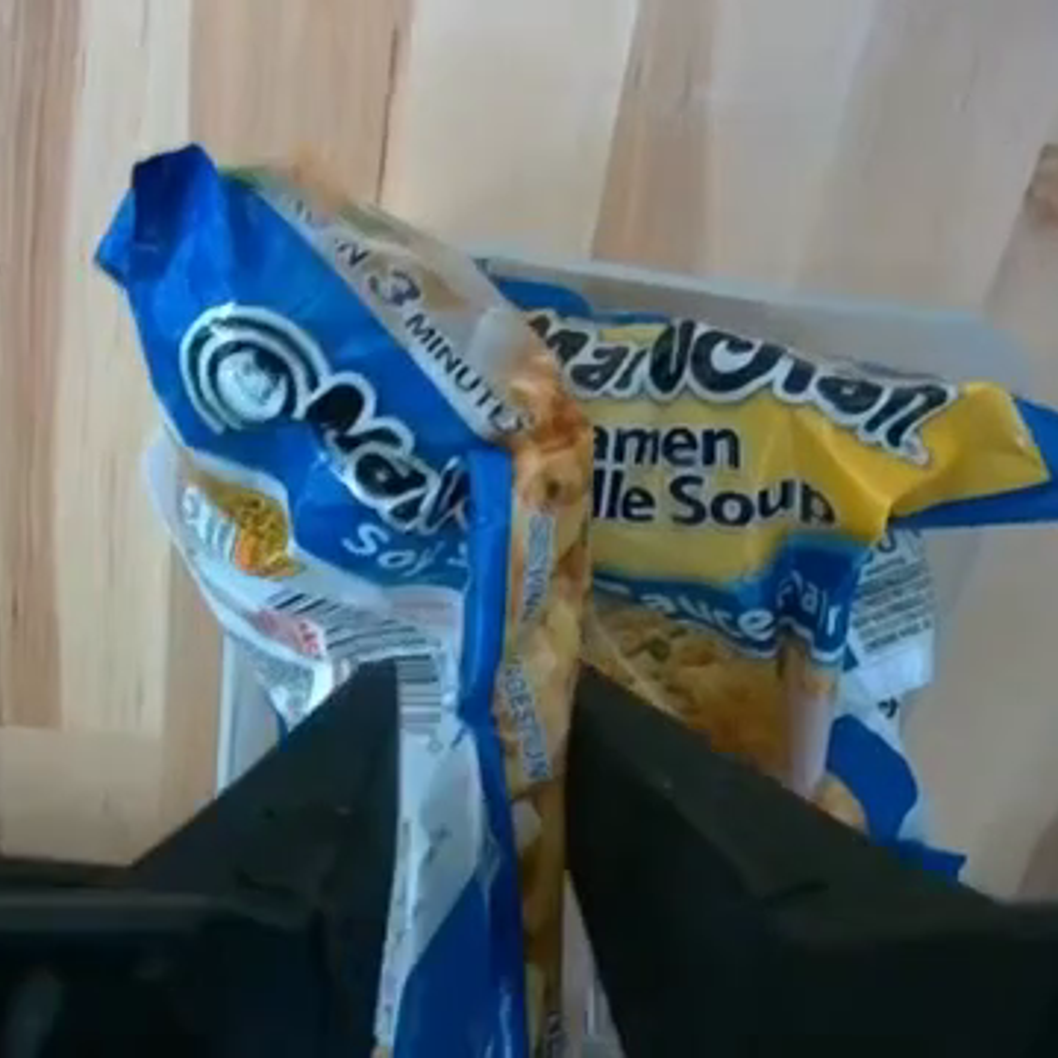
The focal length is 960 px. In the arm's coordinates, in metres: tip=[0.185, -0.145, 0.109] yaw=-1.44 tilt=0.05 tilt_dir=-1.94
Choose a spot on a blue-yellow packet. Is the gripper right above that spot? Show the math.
Blue-yellow packet: at (357, 442)
Going straight down, the gripper lands at: (478, 703)
Offset right in the picture ≈ -0.014 m
Offset up in the picture ≈ 0.032 m
Picture right, in the arm's axes = (cos(yaw), sin(yaw)) = (cos(-1.44), sin(-1.44)) = (0.130, -0.991)
Picture up, in the arm's axes = (-sin(yaw), cos(yaw)) = (0.991, 0.130)
Move = offset right × picture right + offset up × picture up = -0.014 × (0.130, -0.991) + 0.032 × (0.991, 0.130) = (0.030, 0.018) m
Goal = tip + move = (0.185, -0.145) + (0.030, 0.018) = (0.215, -0.127) m
Distance to move = √(0.030² + 0.018²) = 0.035 m
Lined up (within 0.02 m)? 0.035 ≥ 0.02, so no
